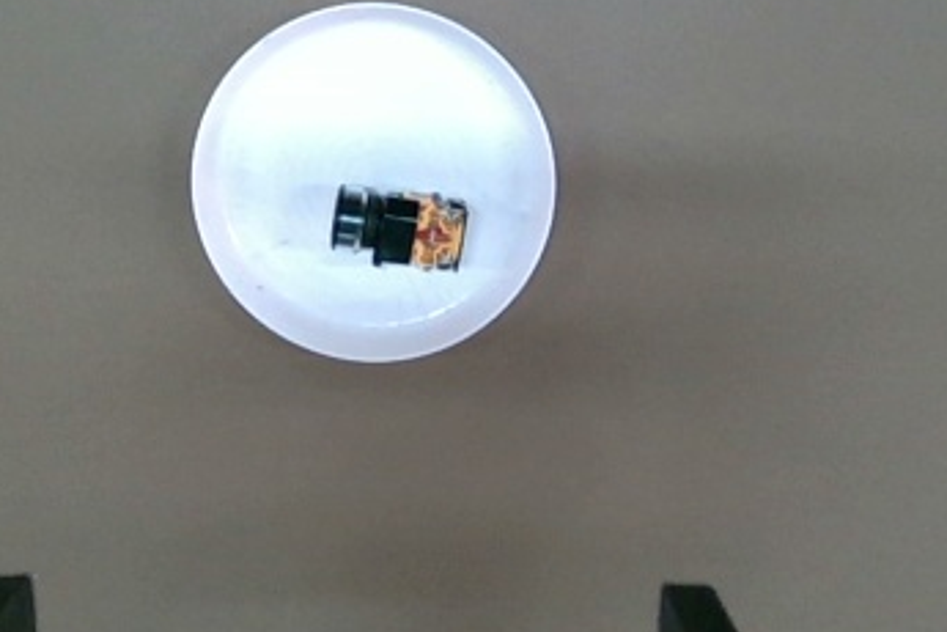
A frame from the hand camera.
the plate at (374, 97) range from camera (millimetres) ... 550
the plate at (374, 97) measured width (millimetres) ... 187
